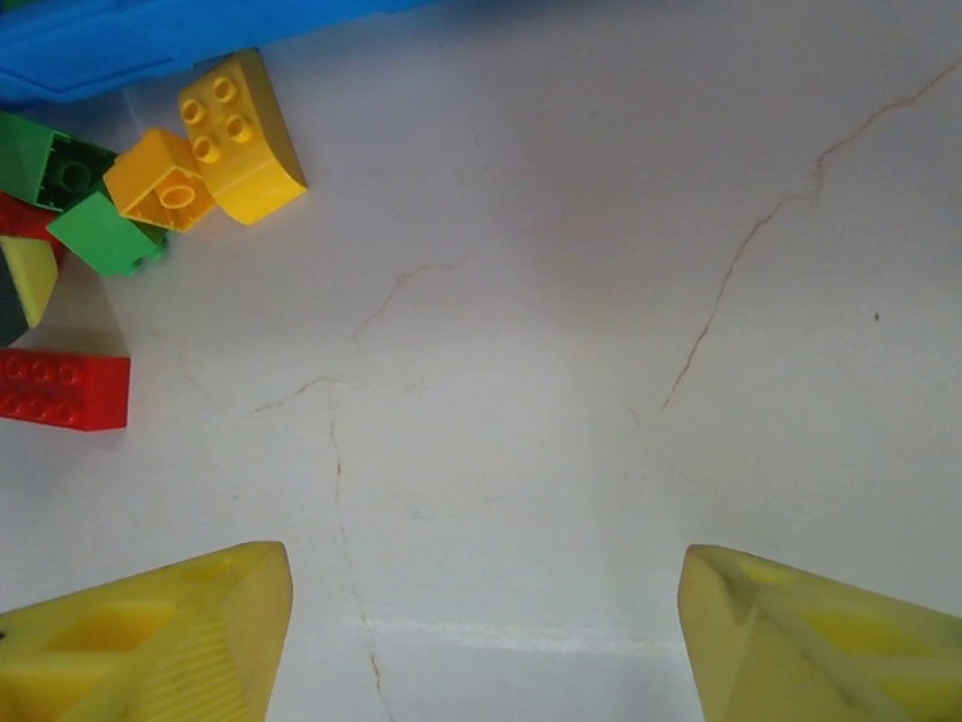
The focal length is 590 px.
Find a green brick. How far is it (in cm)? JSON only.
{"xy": [111, 244], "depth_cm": 23.6}
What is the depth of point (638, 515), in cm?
19.0
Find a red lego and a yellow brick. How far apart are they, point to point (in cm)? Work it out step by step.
Red lego: at (75, 391), depth ≈ 24.4 cm
Yellow brick: at (232, 116), depth ≈ 21.5 cm
Difference in the image plane ≈ 12.9 cm
Depth difference = 24.4 - 21.5 = 2.9 cm
Total distance = sqrt(difference in the image plane^2 + depth difference^2) = sqrt(12.9^2 + 2.9^2) = 13.2 cm
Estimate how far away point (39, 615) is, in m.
0.068
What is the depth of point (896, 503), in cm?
16.7
